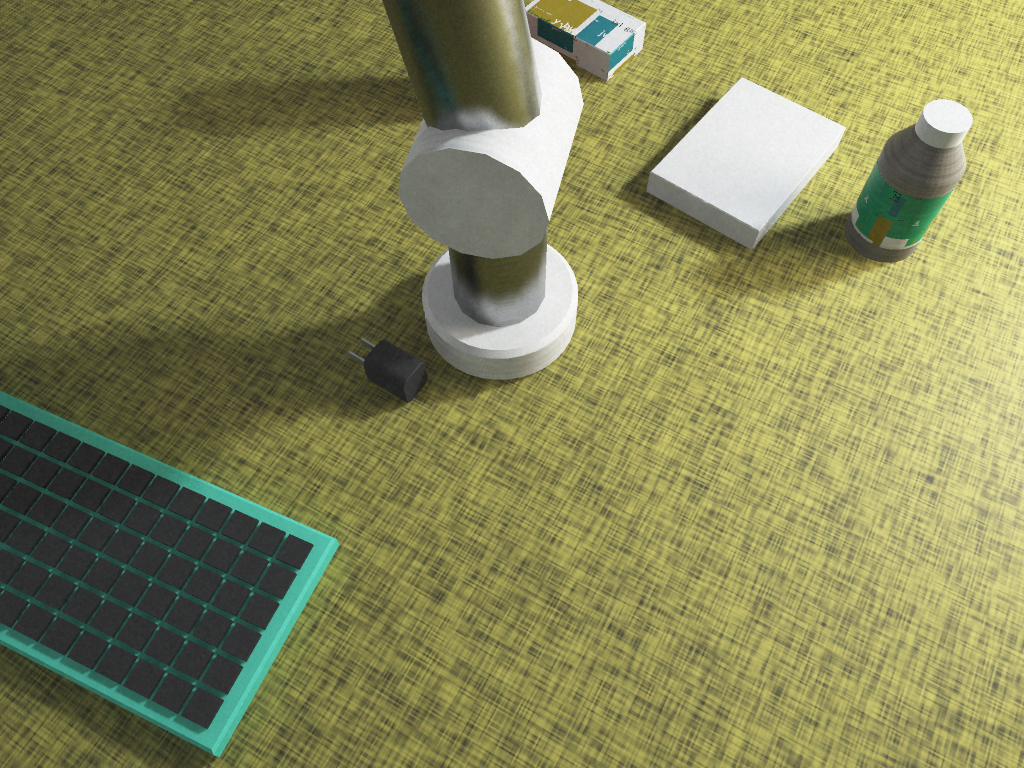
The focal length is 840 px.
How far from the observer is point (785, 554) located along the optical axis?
1.659 ft

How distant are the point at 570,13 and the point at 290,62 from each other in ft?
0.81

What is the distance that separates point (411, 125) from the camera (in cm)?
69.0

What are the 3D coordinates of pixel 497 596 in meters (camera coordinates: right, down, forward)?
(-0.009, 0.126, 0.495)

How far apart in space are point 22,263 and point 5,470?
0.18 m

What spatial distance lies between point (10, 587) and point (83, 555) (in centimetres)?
4.3

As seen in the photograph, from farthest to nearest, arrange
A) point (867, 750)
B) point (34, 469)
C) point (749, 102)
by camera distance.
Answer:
point (749, 102), point (34, 469), point (867, 750)

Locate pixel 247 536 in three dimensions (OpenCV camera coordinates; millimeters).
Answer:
(-157, 91, 498)

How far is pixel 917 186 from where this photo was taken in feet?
1.80

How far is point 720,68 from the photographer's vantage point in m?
0.72

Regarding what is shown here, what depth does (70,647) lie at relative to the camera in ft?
1.54

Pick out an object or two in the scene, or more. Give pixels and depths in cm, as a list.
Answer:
- box [745, 161]: 63.6 cm
- charger [393, 369]: 54.1 cm

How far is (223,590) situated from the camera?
18.96 inches

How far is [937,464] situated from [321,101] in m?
0.55

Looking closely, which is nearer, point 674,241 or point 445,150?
point 445,150

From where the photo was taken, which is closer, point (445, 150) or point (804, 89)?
point (445, 150)

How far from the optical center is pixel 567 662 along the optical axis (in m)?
0.48

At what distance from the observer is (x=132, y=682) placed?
0.46 m
